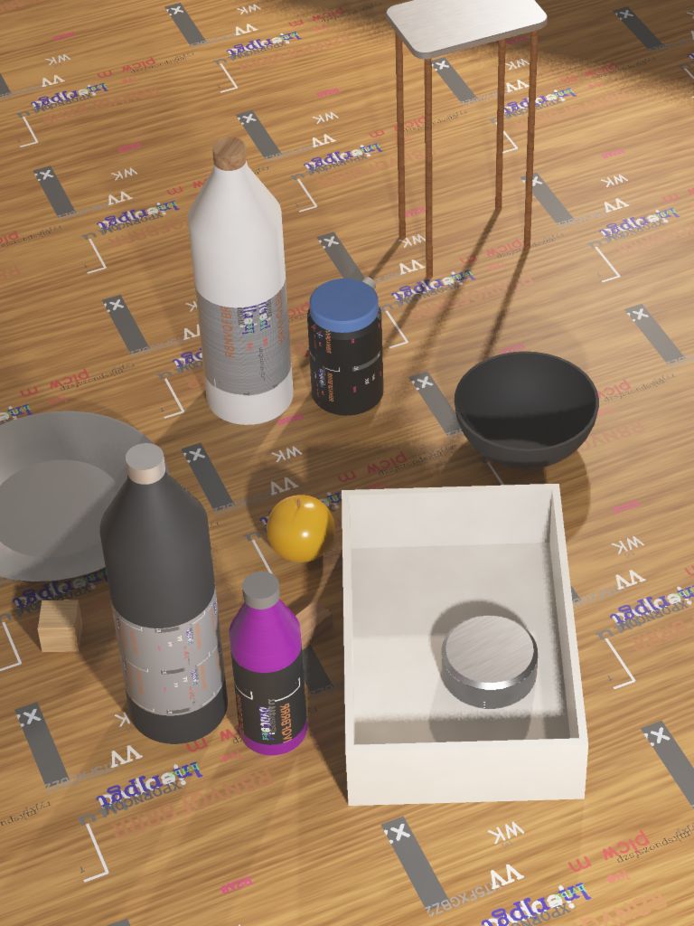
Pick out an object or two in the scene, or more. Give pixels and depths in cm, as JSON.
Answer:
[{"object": "plate", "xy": [59, 491], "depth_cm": 214.0}]

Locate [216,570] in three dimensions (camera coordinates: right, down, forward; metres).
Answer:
(-0.122, 0.100, 2.067)

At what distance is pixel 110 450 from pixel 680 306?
2.026 ft

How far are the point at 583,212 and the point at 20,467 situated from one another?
2.277ft

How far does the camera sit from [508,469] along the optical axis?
2.148 m

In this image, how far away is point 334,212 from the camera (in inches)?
95.94

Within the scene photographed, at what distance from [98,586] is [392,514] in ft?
0.928

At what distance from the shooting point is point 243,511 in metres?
2.119

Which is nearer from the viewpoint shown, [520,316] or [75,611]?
[75,611]

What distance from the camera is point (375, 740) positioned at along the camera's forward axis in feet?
6.289

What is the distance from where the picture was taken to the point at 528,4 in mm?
2194

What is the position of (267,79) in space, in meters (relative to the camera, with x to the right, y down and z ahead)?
(-0.095, -0.455, 2.617)

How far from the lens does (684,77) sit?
2.593 m

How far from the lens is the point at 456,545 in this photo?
2.075 meters

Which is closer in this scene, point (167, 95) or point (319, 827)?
point (319, 827)

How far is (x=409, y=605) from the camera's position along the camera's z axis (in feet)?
6.643

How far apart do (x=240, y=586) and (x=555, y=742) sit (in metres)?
0.375

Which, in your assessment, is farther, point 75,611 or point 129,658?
point 75,611
